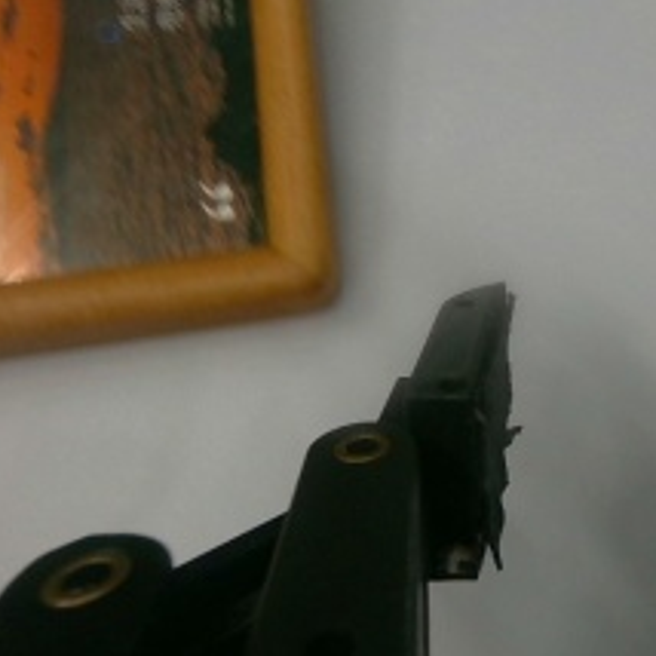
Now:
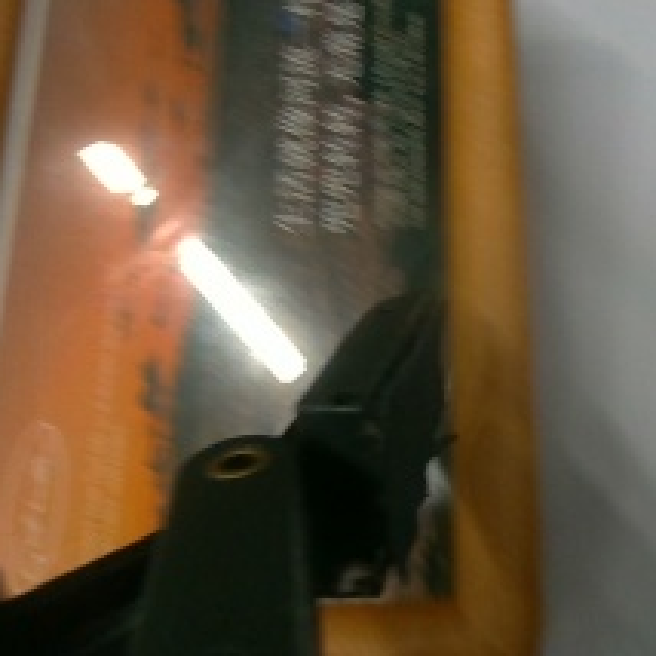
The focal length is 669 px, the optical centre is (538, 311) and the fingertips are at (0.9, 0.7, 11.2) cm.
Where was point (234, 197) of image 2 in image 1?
[85, 8]
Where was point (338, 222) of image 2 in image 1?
[170, 23]
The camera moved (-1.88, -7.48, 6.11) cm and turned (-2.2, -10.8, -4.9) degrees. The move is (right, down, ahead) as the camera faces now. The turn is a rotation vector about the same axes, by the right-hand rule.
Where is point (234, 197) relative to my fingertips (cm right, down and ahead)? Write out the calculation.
Match in image 1: (85, 8)
Lens distortion: small
Corrected for the turn = (85, 8) rotated by (2.2, 10.8, 4.9) degrees = (269, -22)
Shift in y = -22 - 197 = -219 px
Pixels from centre = -22 - 311 = -333 px
Depth = (focal length * move down - pixels from centre * move ahead) / shift = (669 * (-7.48) - (-333) * 6.11) / (-219) = (-5004.12 - (-2034.63)) / (-219) = -2969.49 / (-219) = 13.6 cm
Right of the camera = (x - centre x) * depth / focal length = (234 - 538) * 13.6 / 669 = -6.2 cm
Down from the camera = (y - centre y) * depth / focal length = (197 - 311) * 13.6 / 669 = -2.3 cm
From the fingertips = (right, down, depth) - fingertips = (-6.2, -2.3, 13.6) - (0.9, 0.7, 11.2) = (-7.1, -3.0, 2.4) cm
Would the fingertips close on that exact spot? no
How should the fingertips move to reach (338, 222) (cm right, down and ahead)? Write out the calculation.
Match in image 1: (170, 23)
Lens distortion: small
Corrected for the turn = (170, 23) rotated by (2.2, 10.8, 4.9) degrees = (340, -8)
Shift in y = -8 - 222 = -230 px
Pixels from centre = -8 - 311 = -319 px
Depth = (focal length * move down - pixels from centre * move ahead) / shift = (669 * (-7.48) - (-319) * 6.11) / (-230) = (-5004.12 - (-1949.09)) / (-230) = -3055.03 / (-230) = 13.3 cm
Right of the camera = (x - centre x) * depth / focal length = (338 - 538) * 13.3 / 669 = -4.0 cm
Down from the camera = (y - centre y) * depth / focal length = (222 - 311) * 13.3 / 669 = -1.8 cm
From the fingertips = (right, down, depth) - fingertips = (-4.0, -1.8, 13.3) - (0.9, 0.7, 11.2) = (-4.9, -2.5, 2.1) cm
Would the fingertips close on that exact spot? no
